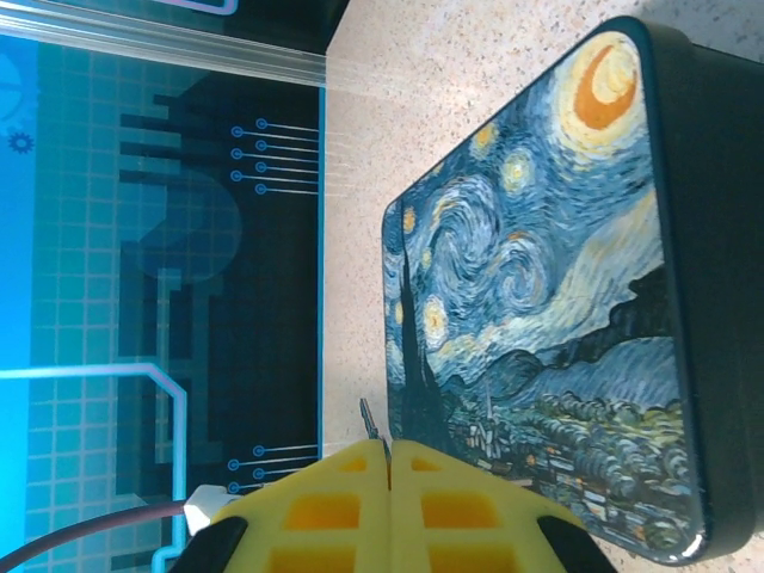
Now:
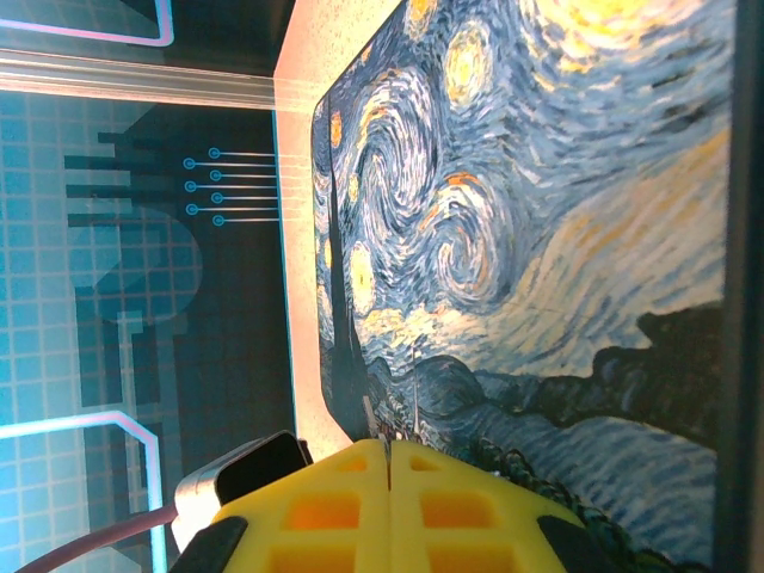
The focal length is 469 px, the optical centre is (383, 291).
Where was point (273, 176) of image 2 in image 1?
[316, 151]
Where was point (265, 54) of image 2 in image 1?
[319, 32]
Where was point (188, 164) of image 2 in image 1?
[235, 132]
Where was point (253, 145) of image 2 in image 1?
[299, 119]
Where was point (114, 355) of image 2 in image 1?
[151, 309]
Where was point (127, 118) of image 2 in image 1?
[182, 83]
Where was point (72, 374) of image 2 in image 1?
[111, 323]
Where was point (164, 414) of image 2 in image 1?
[194, 371]
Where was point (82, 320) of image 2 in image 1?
[125, 272]
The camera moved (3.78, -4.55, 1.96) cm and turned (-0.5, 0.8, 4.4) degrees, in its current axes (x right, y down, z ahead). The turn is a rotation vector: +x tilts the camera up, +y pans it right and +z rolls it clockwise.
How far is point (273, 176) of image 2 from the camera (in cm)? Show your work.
Same point in image 1: (316, 151)
Lens distortion: small
Corrected for the turn = (316, 151) rotated by (0.5, -0.8, -4.4) degrees = (298, 152)
Disparity in x = 298 - 273 = 25 px
Pixels from centre = 298 - 383 = -85 px
Depth = (focal length * move right - pixels from centre * move ahead) / disparity = (469 * 3.78 - (-85) * 1.96) / 25 = (1772.82 - (-166.6)) / 25 = 1939.42 / 25 = 77.6 cm
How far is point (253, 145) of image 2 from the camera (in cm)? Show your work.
Same point in image 1: (299, 119)
Lens distortion: small
Corrected for the turn = (299, 119) rotated by (0.5, -0.8, -4.4) degrees = (279, 121)
Disparity in x = 279 - 253 = 26 px
Pixels from centre = 279 - 383 = -104 px
Depth = (focal length * move right - pixels from centre * move ahead) / disparity = (469 * 3.78 - (-104) * 1.96) / 26 = (1772.82 - (-203.84)) / 26 = 1976.66 / 26 = 76.0 cm
